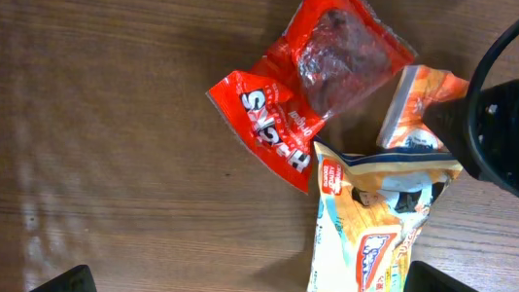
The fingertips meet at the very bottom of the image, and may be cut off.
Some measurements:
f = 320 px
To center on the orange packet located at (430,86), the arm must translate right.
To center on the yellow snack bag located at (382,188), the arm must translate right.
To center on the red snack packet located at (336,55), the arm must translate right.
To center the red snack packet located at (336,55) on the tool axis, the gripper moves 2.6 inches right and 1.7 inches up.
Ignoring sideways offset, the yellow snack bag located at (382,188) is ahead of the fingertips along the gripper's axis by 5.7 inches.
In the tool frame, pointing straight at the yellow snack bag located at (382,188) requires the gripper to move down.
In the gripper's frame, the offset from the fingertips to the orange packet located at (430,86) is 5.7 inches right, 0.8 inches up and 7.4 inches forward.
